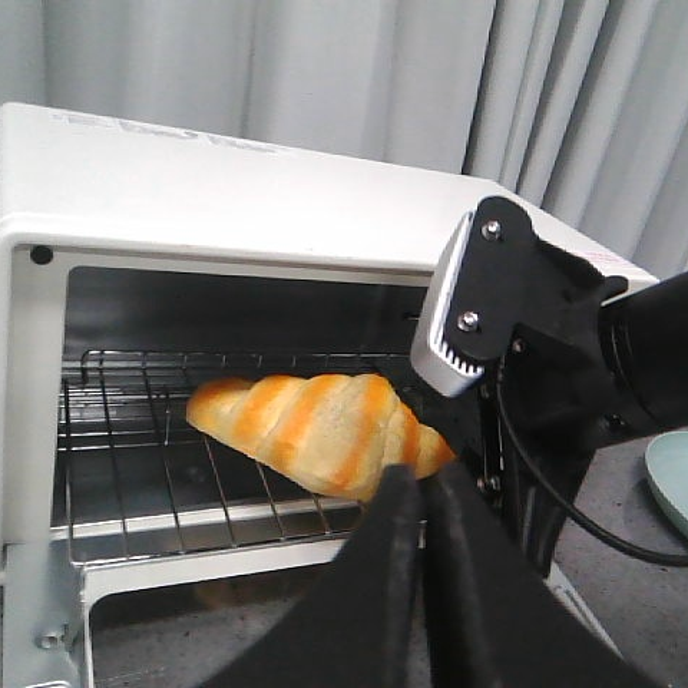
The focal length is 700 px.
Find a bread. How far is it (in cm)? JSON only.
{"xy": [327, 430], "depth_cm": 36.1}
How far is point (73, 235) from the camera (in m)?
0.28
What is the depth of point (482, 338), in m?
0.24
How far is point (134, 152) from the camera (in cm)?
39.7
